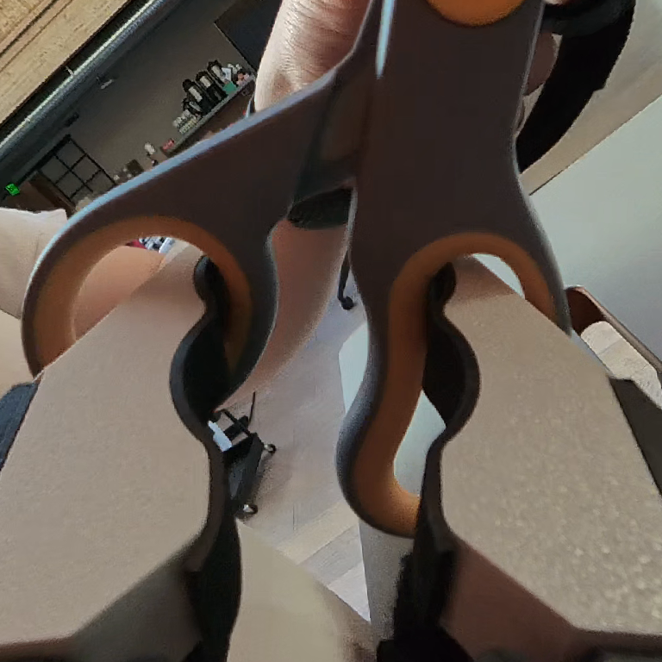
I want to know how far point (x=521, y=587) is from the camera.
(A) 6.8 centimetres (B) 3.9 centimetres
A
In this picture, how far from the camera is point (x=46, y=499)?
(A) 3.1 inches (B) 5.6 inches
A
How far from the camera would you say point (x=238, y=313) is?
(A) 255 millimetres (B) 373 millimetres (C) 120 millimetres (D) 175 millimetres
C
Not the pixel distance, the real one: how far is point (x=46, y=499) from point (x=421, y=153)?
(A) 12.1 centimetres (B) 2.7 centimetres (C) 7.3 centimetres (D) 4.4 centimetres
C
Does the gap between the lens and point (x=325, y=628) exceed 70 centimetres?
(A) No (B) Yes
A
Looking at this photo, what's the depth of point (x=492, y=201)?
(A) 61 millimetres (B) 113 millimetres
B
